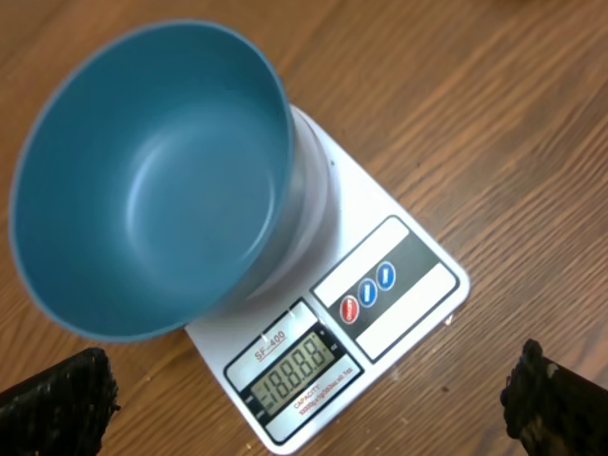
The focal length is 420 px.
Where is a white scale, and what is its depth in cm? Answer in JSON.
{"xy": [366, 286], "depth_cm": 24.3}
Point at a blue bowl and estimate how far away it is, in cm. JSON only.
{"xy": [150, 193], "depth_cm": 27.9}
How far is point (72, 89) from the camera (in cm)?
24.1
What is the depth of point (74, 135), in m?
0.251
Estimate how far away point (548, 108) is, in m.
0.255
